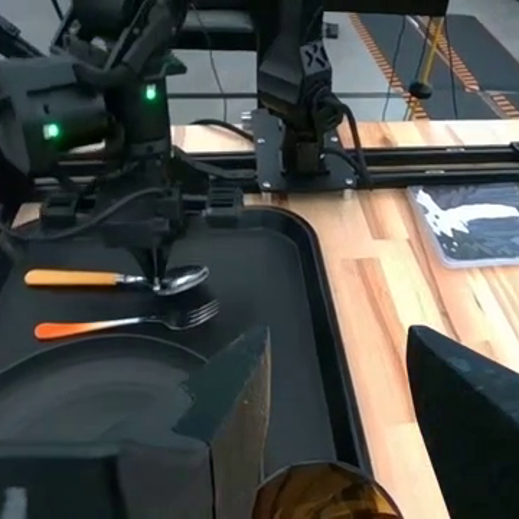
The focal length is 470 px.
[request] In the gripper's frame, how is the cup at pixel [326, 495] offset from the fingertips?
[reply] Right 0.2 in / down 6.5 in / forward 4.3 in
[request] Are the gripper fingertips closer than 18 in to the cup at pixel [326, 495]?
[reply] Yes
